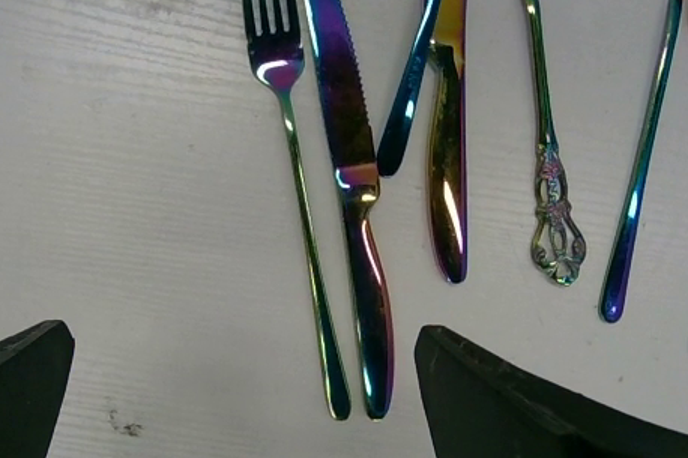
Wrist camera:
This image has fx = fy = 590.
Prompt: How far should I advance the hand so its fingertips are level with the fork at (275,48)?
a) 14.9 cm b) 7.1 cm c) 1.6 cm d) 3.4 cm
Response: a

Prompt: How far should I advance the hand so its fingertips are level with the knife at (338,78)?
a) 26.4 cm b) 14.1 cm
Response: b

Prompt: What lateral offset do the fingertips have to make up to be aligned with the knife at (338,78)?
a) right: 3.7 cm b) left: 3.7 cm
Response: a

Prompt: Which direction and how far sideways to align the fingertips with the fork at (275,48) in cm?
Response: right: 0.9 cm

